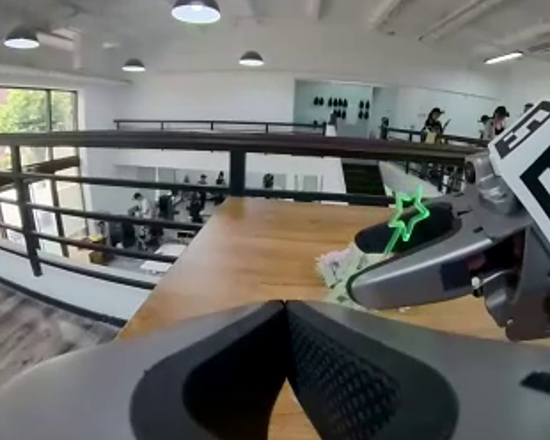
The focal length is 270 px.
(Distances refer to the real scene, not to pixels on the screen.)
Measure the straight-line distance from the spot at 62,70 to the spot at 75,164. 2.42 m
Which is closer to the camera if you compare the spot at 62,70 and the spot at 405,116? the spot at 62,70
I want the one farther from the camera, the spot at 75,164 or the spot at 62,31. the spot at 75,164
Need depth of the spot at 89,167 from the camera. 5.91 m
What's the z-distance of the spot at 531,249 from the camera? 0.12 m
